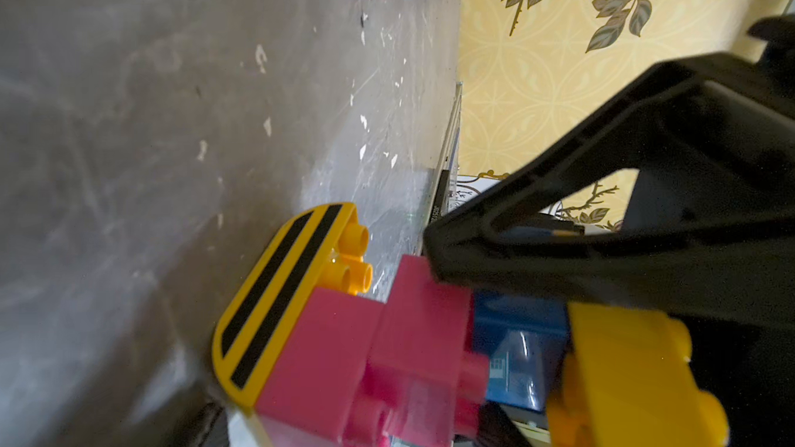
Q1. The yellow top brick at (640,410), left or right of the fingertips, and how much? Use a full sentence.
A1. The lateral move that lines the hand up with the yellow top brick at (640,410) is 2.3 in to the right.

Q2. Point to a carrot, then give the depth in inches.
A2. I can't spot any carrot.

